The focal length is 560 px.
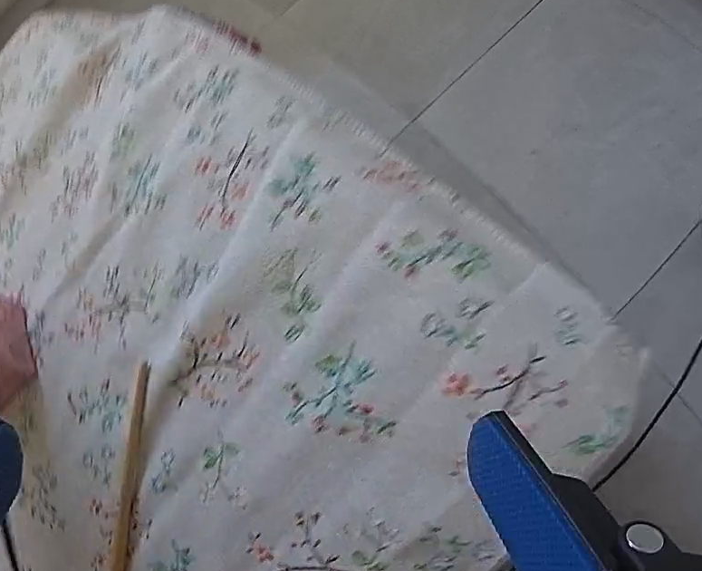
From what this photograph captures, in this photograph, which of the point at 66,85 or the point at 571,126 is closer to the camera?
the point at 66,85

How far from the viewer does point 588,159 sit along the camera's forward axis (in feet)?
1.675

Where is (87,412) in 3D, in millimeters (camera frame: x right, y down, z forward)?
(-159, 80, 309)

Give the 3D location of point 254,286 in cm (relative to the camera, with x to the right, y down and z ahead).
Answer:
(-5.1, 0.1, 29.0)

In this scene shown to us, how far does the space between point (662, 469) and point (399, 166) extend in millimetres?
345

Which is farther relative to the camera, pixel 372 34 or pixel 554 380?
pixel 372 34

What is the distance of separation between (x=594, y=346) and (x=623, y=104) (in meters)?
0.393

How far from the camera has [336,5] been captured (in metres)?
0.697

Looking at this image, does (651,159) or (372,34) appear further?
(372,34)

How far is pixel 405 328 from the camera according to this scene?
0.252 metres

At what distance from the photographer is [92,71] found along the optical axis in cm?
41.6

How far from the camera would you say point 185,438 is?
280 millimetres

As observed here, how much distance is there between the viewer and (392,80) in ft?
2.051

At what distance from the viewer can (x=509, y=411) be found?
0.223 metres

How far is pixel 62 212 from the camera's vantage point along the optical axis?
377 millimetres

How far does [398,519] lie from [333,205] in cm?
15.6

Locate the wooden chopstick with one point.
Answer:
(125, 540)

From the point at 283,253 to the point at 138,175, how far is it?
0.139 meters
